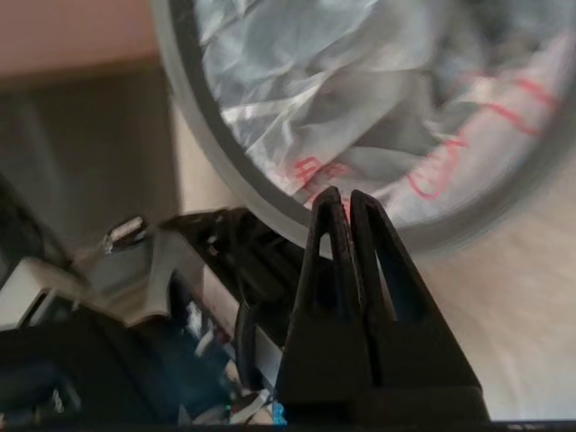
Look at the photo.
Prompt: Range to the point at (103,412) in cm?
Response: 37.2 cm

Prompt: Range to the point at (54,155) in cm?
Response: 85.9 cm

Prompt: Range to the point at (165,253) in cm?
Response: 58.5 cm

Prompt: Range to the point at (191,356) in cm?
Response: 51.1 cm

Prompt: Range to the point at (534,402) in cm?
Response: 50.0 cm

Prompt: Range to the point at (265,47) in cm?
Response: 27.5 cm

